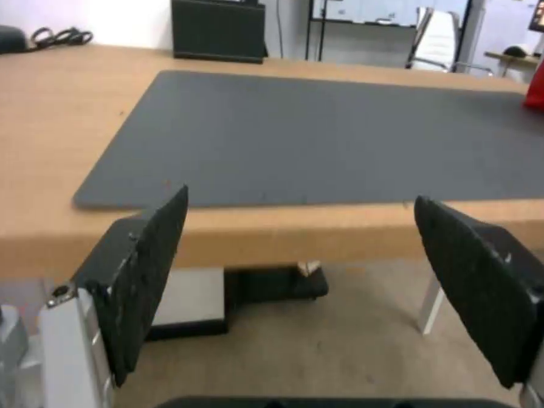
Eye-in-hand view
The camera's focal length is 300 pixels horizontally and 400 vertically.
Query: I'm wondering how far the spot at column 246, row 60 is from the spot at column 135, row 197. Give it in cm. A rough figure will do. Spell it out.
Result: Fifty-two centimetres.
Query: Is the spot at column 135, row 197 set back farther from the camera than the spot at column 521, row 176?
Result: No.
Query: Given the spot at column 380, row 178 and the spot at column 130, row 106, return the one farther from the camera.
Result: The spot at column 130, row 106.
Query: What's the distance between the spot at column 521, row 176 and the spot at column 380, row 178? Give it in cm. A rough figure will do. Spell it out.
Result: Sixteen centimetres.
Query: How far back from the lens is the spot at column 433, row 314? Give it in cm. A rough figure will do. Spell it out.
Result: One hundred eighteen centimetres.
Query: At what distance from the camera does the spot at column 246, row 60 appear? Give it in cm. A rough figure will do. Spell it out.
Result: Sixty-seven centimetres.
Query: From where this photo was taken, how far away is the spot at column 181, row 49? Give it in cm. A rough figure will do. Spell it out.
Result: Sixty-four centimetres.
